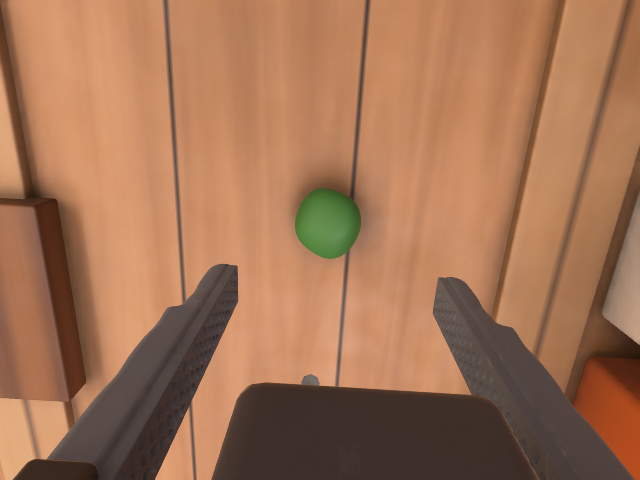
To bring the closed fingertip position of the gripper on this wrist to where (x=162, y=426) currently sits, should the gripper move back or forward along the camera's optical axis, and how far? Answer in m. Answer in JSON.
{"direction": "back", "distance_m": 0.077}

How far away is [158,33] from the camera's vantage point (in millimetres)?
223

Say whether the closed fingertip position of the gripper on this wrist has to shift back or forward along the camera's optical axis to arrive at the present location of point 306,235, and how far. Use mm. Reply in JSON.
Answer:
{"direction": "forward", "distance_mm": 62}

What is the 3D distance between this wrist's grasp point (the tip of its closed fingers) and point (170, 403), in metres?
0.086

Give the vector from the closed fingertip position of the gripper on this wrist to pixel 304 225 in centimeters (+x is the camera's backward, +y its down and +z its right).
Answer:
(-6.1, -2.9, -1.5)

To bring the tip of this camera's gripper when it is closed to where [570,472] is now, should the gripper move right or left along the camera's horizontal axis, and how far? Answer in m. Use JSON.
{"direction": "right", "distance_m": 0.041}

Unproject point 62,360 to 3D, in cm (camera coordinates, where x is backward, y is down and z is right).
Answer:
(-26.9, 8.0, -17.1)

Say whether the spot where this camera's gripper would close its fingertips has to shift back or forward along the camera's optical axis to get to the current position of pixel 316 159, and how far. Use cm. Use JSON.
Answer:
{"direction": "forward", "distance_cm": 7.6}

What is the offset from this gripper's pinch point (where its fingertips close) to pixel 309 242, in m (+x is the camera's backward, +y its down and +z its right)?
(-0.063, -0.019, -0.013)

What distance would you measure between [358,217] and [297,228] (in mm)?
36

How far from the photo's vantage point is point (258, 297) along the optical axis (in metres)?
0.274

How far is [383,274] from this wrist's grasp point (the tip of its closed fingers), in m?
0.106

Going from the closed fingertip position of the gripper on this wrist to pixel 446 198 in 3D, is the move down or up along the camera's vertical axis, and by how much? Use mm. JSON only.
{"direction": "up", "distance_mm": 46}

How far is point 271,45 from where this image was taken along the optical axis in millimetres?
224

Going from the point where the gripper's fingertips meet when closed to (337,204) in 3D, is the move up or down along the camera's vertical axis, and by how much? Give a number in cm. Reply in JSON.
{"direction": "up", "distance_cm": 4.0}

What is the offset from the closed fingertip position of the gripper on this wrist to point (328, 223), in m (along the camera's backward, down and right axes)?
(-0.055, -0.029, -0.002)

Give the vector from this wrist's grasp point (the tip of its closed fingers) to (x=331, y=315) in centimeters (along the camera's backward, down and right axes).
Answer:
(-11.0, 3.1, 0.1)

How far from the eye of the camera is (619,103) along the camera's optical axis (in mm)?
222

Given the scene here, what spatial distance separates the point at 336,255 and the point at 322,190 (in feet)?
0.125

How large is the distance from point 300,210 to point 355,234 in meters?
0.034
